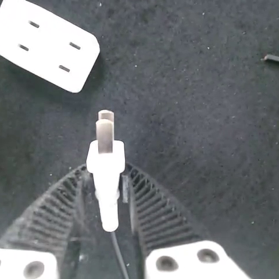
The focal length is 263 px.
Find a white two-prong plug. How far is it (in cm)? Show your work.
Position in the image: (106, 156)
Edges: (88, 170), (123, 170)
Size in the image = 123 − 88 = 35 px
True size ≈ 1.6 cm
Distance from the camera = focal length × true size ÷ size in the image = 263 × 1.6 ÷ 35 = 12.0 cm
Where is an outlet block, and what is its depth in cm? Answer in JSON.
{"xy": [40, 43], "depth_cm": 12.6}
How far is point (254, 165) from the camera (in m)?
0.157
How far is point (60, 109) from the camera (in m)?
0.149
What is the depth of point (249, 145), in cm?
15.6
